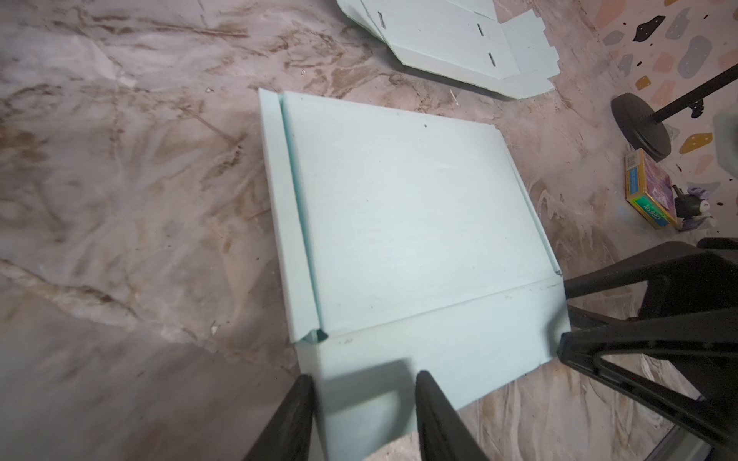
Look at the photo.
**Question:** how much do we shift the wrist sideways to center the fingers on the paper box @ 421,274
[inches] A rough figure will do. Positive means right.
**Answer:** 1

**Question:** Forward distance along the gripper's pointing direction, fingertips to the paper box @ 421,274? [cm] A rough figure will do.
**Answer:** 3

